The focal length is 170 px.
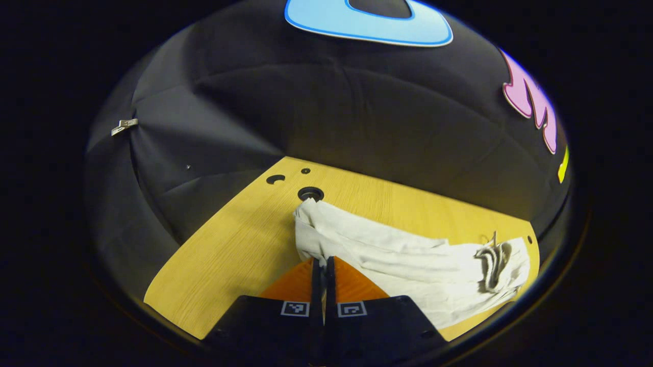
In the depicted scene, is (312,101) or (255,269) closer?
(255,269)

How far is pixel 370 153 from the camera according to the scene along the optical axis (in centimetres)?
33.1

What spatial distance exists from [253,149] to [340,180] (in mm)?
238

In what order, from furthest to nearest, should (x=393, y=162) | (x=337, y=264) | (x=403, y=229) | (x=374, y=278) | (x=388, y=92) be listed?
(x=393, y=162), (x=403, y=229), (x=388, y=92), (x=374, y=278), (x=337, y=264)

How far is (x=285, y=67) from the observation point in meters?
0.208

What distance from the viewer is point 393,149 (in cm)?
30.2

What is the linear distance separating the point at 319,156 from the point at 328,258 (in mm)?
292

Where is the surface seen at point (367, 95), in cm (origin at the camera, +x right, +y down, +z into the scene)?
(6.9, -17.2, 22.7)

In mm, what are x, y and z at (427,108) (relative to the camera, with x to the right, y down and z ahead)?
(172, -149, 206)

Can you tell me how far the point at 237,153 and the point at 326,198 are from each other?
27.0 cm

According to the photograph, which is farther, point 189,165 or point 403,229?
point 189,165

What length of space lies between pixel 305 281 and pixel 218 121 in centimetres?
41.5

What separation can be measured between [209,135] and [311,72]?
30.0 cm

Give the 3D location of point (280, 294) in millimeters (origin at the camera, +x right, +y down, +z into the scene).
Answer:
(-27, 74, 75)

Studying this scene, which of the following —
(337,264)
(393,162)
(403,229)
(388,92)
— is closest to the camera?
(337,264)

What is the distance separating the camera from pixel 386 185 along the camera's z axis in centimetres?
36.7

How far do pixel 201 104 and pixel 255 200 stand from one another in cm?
31.4

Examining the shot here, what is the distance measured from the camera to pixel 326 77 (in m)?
0.216

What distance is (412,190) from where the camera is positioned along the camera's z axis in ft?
1.174

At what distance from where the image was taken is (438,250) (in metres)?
0.198

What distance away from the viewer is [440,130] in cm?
22.7

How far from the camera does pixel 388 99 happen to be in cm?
22.0

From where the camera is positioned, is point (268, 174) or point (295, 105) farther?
point (268, 174)
